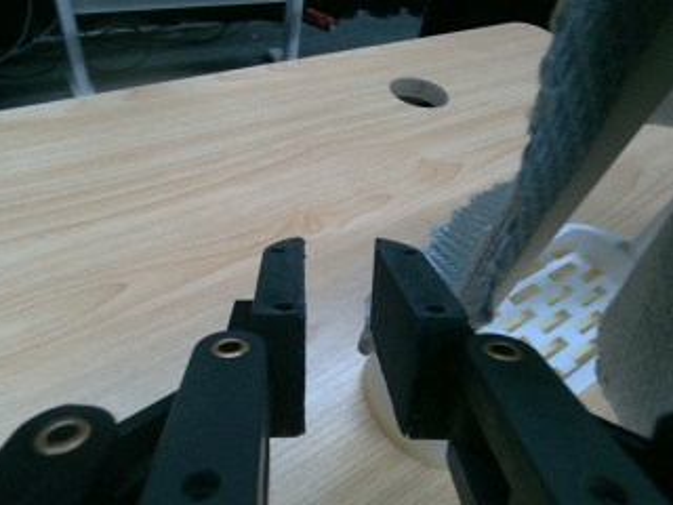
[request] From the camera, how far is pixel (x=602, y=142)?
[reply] ~91 mm
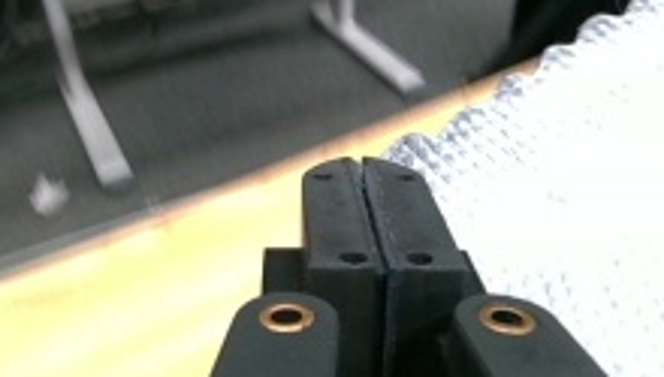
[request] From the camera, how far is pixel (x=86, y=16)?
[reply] ~1860 mm
